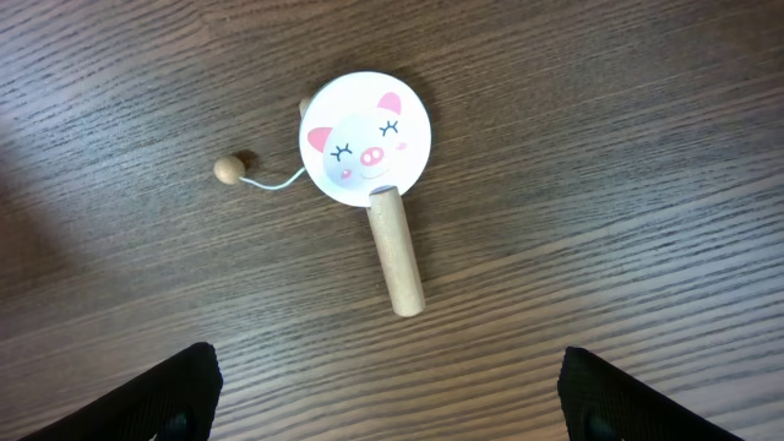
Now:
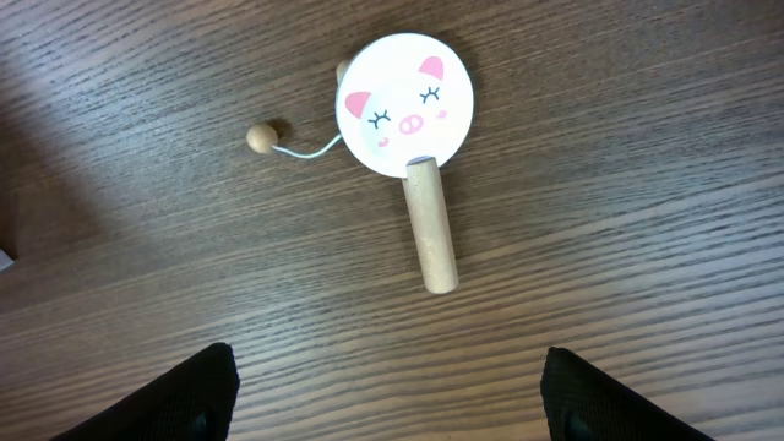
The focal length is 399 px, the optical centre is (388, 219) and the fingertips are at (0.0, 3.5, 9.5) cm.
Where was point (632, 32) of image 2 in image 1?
[574, 68]
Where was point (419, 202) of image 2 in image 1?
[383, 230]
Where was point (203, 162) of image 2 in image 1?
[172, 194]
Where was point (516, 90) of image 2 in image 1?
[471, 121]
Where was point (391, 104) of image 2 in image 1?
[352, 138]
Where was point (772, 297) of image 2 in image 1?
[717, 307]
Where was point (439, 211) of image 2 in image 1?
[403, 237]
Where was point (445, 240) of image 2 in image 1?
[410, 265]
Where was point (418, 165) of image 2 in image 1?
[380, 195]
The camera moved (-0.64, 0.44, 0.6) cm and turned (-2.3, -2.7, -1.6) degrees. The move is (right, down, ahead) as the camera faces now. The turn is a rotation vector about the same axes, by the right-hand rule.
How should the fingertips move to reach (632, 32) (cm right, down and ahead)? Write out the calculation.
Same point in image 1: (574, 68)
Lens distortion: small
Without the rotation = (574, 68) rotated by (2.3, 2.7, 1.6) degrees = (605, 51)
Shift in x = 605 - 632 = -27 px
Pixels from centre = 605 - 388 = 217 px
Depth = (focal length * move right - pixels from centre * move ahead) / shift = (399 * (-0.64) - 217 * 0.6) / (-27) = (-255.36 - 130.2) / (-27) = -385.56 / (-27) = 14.3 cm
Right of the camera ≈ 8.9 cm
Down from the camera ≈ -6.8 cm
From the fingertips = (right, down, depth) - fingertips = (8.9, -6.8, 14.3) - (0.0, 3.5, 9.5) = (8.9, -10.3, 4.8) cm
Between the fingers? no
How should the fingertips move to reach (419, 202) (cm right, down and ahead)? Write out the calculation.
Same point in image 1: (383, 230)
Lens distortion: small
Without the rotation = (383, 230) rotated by (2.3, 2.7, 1.6) degrees = (402, 214)
Shift in x = 402 - 419 = -17 px
Pixels from centre = 402 - 388 = 14 px
Depth = (focal length * move right - pixels from centre * move ahead) / shift = (399 * (-0.64) - 14 * 0.6) / (-17) = (-255.36 - 8.4) / (-17) = -263.76 / (-17) = 15.5 cm
Right of the camera = (x - centre x) * depth / focal length = (419 - 388) * 15.5 / 399 = 1.2 cm
Down from the camera = (y - centre y) * depth / focal length = (202 - 219) * 15.5 / 399 = -0.7 cm
From the fingertips = (right, down, depth) - fingertips = (1.2, -0.7, 15.5) - (0.0, 3.5, 9.5) = (1.2, -4.2, 6.0) cm
Between the fingers? no
